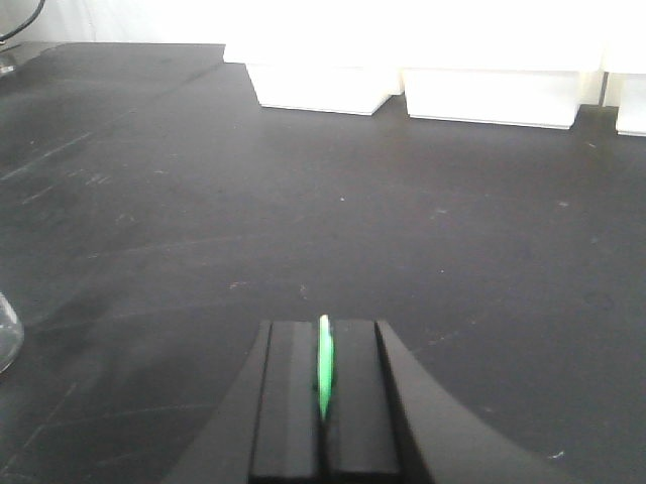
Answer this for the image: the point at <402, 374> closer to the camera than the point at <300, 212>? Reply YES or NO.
YES
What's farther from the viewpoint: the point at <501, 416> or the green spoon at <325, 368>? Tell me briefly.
The point at <501, 416>.
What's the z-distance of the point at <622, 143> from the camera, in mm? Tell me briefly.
Maybe 350 mm.
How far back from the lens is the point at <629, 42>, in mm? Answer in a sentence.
It's about 317 mm away.
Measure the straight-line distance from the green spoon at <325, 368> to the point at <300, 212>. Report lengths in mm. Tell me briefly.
Straight line: 257 mm.
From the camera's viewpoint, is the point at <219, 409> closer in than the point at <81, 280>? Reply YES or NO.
YES
